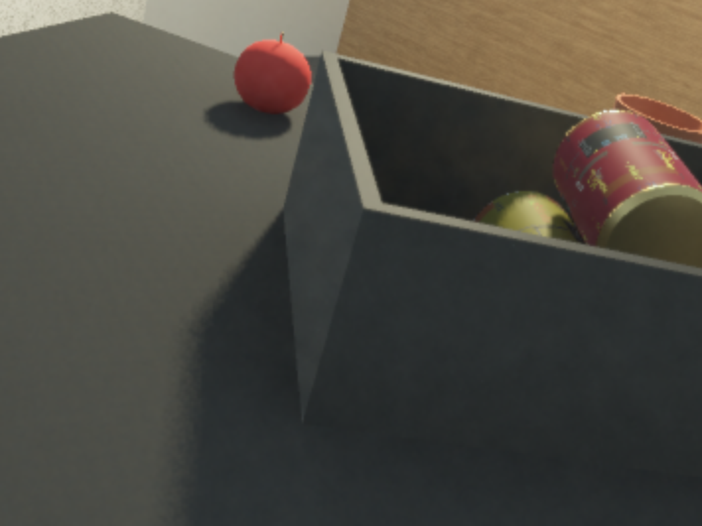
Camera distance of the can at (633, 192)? 514 millimetres
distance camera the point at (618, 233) 519 millimetres
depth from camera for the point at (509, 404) 481 millimetres
